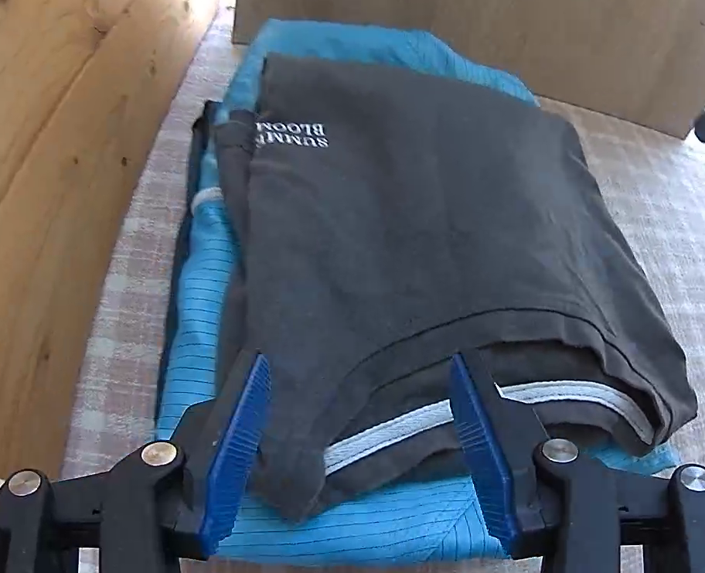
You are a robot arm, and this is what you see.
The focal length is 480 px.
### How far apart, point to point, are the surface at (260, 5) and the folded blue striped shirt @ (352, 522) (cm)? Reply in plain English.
The straight-line distance between the surface at (260, 5) and the folded blue striped shirt @ (352, 522) is 34.3 centimeters.

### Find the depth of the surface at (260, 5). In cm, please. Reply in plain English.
Along the camera's viewing axis, the surface at (260, 5) is 31.2 centimeters out.

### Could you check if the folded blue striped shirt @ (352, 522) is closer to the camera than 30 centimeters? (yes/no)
Yes

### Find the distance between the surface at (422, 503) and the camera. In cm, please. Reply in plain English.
In camera coordinates, the surface at (422, 503) has a depth of 16.1 centimeters.

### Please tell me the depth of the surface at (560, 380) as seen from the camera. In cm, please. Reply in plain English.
Along the camera's viewing axis, the surface at (560, 380) is 17.9 centimeters out.

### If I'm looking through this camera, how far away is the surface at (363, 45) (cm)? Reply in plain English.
From where the picture was taken, the surface at (363, 45) is about 25.8 centimeters away.

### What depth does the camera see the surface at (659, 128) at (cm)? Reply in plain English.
Relative to the camera, the surface at (659, 128) sits at a depth of 45.6 centimeters.

